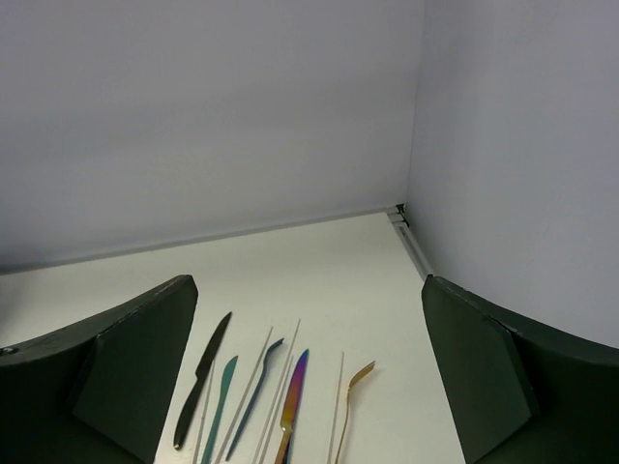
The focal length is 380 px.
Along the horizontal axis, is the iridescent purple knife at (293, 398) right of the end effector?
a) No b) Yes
a
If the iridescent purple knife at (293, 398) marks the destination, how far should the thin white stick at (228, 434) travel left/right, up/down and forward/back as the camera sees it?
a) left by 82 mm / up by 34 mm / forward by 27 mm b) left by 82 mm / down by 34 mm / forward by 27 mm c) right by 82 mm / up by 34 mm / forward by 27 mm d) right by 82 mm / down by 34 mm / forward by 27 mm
c
